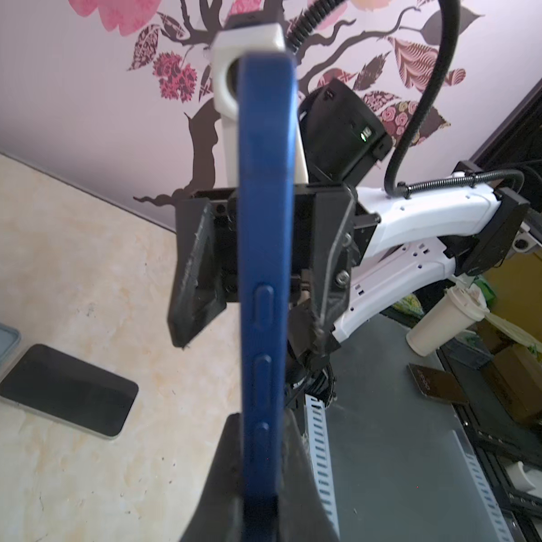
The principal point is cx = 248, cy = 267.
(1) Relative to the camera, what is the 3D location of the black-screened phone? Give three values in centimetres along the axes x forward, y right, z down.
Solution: (37.8, -23.3, 15.3)
